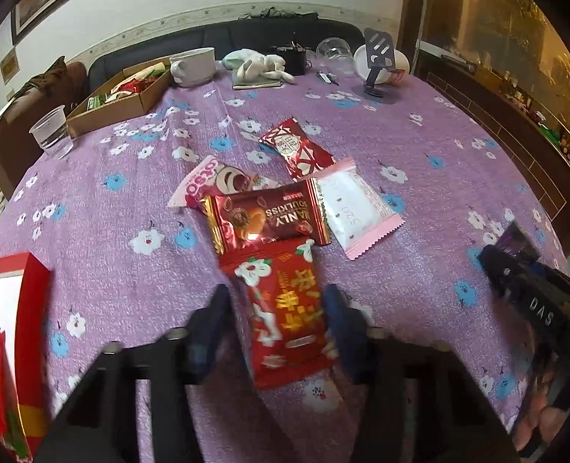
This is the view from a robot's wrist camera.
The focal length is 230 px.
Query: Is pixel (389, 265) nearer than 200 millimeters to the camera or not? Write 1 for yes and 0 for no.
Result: 1
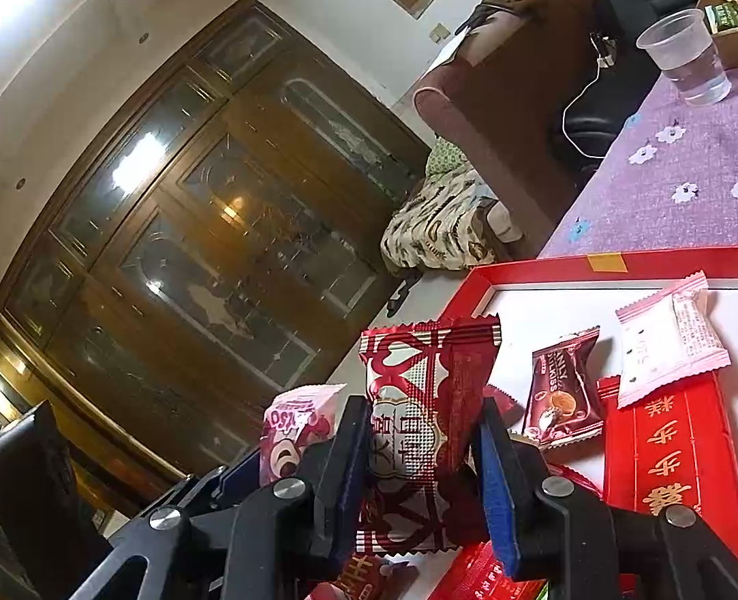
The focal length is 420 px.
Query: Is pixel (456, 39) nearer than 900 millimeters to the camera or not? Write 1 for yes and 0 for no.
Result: 0
